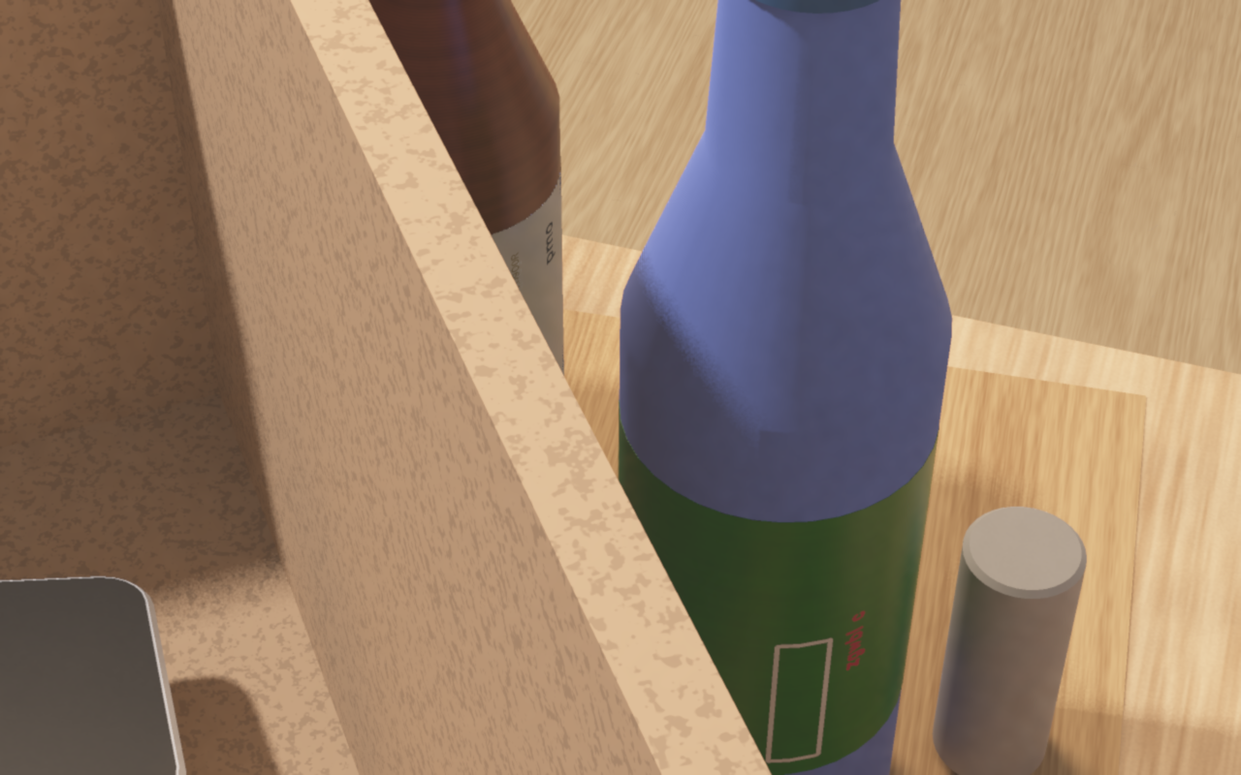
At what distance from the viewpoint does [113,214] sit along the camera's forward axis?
1.803 ft

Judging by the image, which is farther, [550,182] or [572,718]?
[550,182]

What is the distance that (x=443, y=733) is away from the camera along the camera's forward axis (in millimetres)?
385

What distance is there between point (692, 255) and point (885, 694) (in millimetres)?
119

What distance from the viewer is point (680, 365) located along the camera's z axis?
0.404 metres

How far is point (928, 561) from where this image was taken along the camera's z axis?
0.564 metres

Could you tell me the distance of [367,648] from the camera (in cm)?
44.8

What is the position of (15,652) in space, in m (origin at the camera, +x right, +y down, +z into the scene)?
(-0.126, 0.055, 0.485)

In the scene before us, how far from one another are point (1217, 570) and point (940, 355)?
0.181 meters

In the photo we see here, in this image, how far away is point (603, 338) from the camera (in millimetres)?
620

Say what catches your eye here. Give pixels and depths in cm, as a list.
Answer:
- cylinder (1007, 641): 48.1 cm

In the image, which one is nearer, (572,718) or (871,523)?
(572,718)

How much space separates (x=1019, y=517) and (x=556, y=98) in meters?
0.132

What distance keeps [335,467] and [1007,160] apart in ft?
4.542

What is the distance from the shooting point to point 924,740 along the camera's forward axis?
52.5 cm

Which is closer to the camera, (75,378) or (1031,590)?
(1031,590)

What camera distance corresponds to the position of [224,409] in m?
0.595

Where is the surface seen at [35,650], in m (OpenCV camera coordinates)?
(-0.122, 0.055, 0.487)
